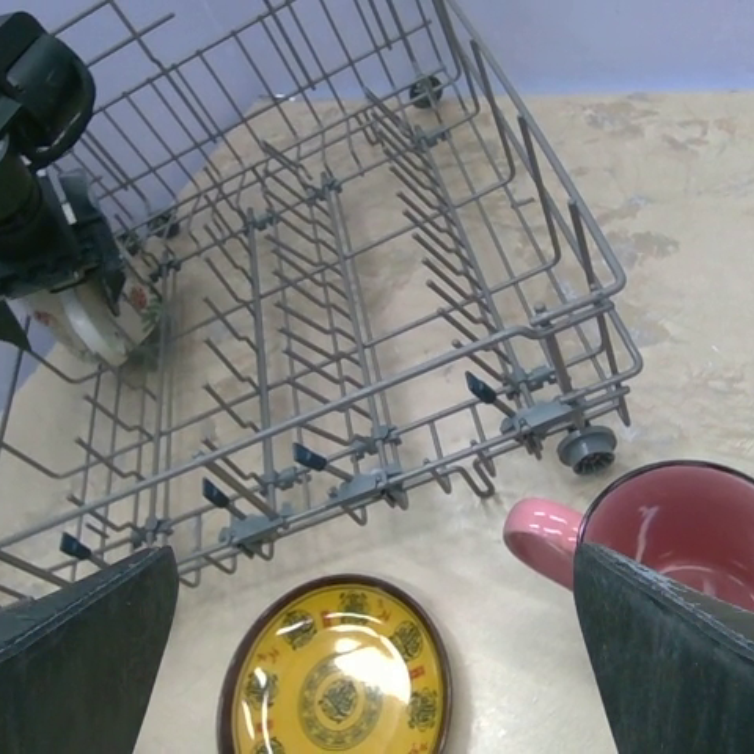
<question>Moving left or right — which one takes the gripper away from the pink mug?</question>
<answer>left</answer>
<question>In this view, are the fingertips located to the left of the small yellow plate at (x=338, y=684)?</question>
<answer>no</answer>
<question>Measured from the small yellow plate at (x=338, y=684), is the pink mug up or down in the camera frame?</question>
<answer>up</answer>
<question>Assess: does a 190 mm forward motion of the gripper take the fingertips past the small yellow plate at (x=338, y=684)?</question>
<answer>yes</answer>
